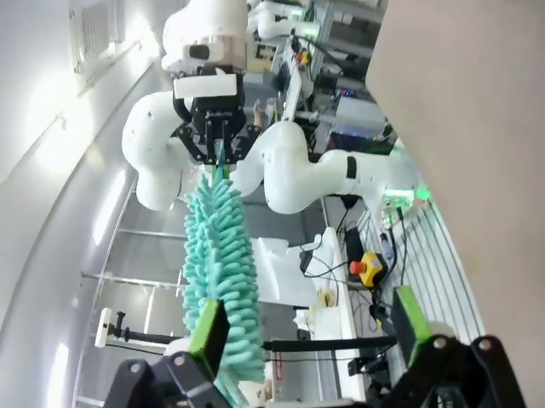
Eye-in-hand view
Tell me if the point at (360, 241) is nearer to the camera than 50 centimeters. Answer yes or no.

no

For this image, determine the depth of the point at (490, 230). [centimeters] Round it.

34 centimeters

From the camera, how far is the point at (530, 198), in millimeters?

268 millimeters

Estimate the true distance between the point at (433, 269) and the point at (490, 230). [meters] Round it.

0.23 meters

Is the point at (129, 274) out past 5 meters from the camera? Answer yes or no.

no

